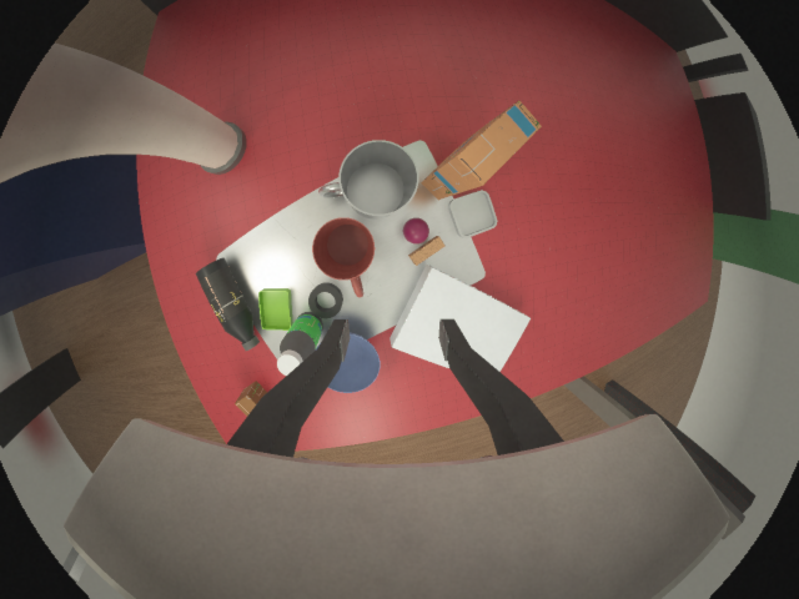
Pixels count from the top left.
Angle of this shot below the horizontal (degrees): 73°
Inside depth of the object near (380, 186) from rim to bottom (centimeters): 10.4 cm
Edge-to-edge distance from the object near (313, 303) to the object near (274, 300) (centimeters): 3.3 cm
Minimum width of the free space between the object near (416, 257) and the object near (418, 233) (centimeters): 0.7 cm
